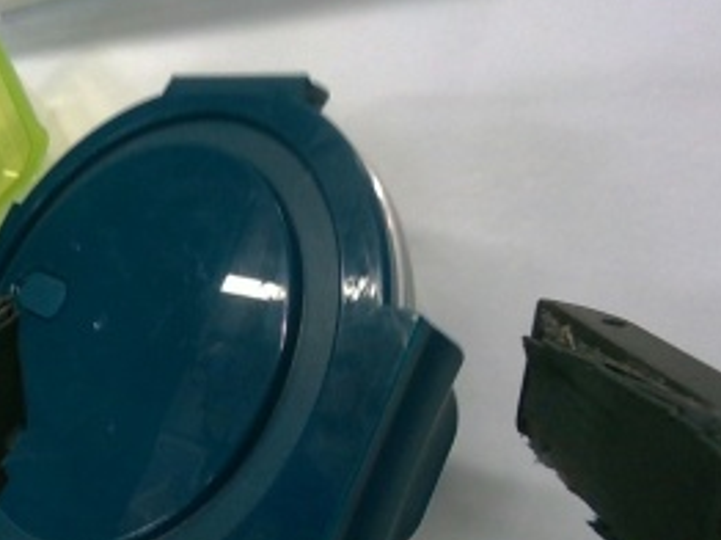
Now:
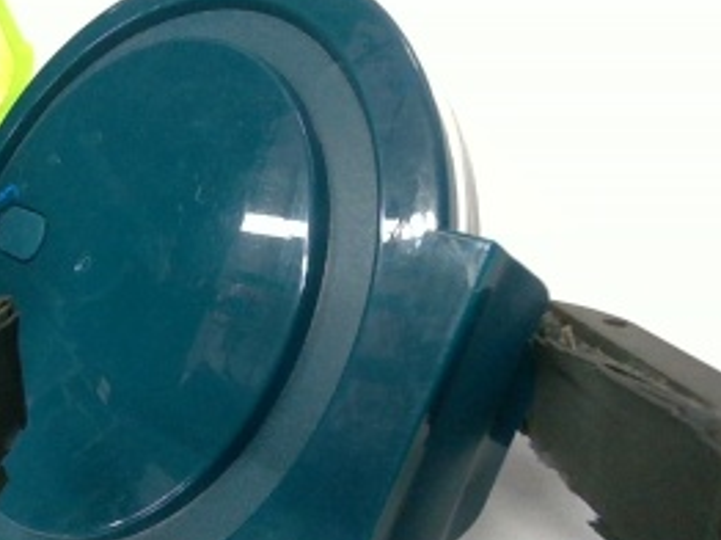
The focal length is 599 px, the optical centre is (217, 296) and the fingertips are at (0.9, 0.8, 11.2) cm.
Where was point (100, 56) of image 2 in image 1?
[113, 151]
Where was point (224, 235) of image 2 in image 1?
[219, 305]
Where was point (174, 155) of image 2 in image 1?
[179, 237]
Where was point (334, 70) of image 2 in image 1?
[307, 178]
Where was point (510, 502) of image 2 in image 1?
[445, 529]
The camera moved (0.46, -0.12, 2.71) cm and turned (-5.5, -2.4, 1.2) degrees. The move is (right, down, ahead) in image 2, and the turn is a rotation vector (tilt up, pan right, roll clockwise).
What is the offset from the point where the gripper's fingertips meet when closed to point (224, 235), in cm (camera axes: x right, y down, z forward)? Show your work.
Same point in image 1: (219, 305)
Lens distortion: small
Corrected for the turn = (219, 305) rotated by (5.5, 2.4, -1.2) degrees = (244, 247)
Shift in x = 244 − 224 = 20 px
Pixels from centre = 244 − 217 = 27 px
Depth = (focal length × move right − pixels from centre × move ahead) / shift = (599 × 0.46 − 27 × 2.71) / 20 = (275.54 − 73.17) / 20 = 202.37 / 20 = 10.1 cm
Right of the camera = (x − centre x) × depth / focal length = (224 − 217) × 10.1 / 599 = 0.1 cm
Down from the camera = (y − centre y) × depth / focal length = (235 − 296) × 10.1 / 599 = -1.0 cm
From the fingertips = (right, down, depth) − fingertips = (0.1, -1.0, 10.1) − (0.9, 0.8, 11.2) = (-0.8, -1.8, -1.1) cm
If I closed now, would that point be between the fingertips? no
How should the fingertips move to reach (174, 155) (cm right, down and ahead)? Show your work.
Same point in image 1: (179, 237)
Lens distortion: small
Corrected for the turn = (179, 237) rotated by (5.5, 2.4, -1.2) degrees = (202, 179)
Shift in x = 202 − 174 = 28 px
Pixels from centre = 202 − 217 = -15 px
Depth = (focal length × move right − pixels from centre × move ahead) / shift = (599 × 0.46 − (-15) × 2.71) / 28 = (275.54 − (-40.65)) / 28 = 316.19 / 28 = 11.3 cm
Right of the camera = (x − centre x) × depth / focal length = (174 − 217) × 11.3 / 599 = -0.8 cm
Down from the camera = (y − centre y) × depth / focal length = (155 − 296) × 11.3 / 599 = -2.7 cm
From the fingertips = (right, down, depth) − fingertips = (-0.8, -2.7, 11.3) − (0.9, 0.8, 11.2) = (-1.7, -3.5, 0.1) cm
If I closed now, would that point be between the fingertips? no
